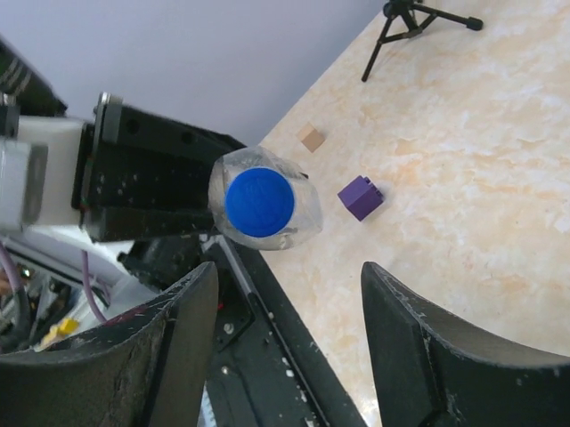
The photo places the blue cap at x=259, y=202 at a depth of 162 mm.
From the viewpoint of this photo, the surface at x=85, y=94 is 667 mm away.
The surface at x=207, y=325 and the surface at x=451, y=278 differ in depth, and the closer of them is the surface at x=207, y=325.
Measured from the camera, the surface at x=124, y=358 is 67 mm away.
